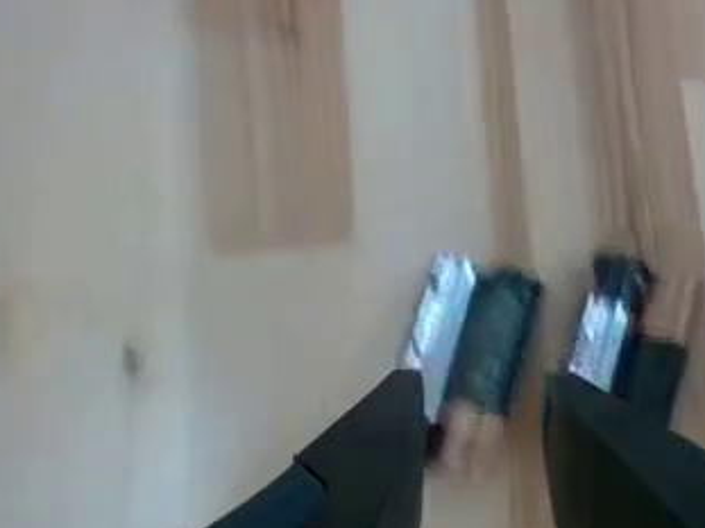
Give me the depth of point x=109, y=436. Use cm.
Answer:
17.4 cm
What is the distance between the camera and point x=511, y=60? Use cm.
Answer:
18.3 cm
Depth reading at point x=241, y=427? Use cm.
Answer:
17.2 cm
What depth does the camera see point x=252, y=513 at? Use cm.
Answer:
6.5 cm
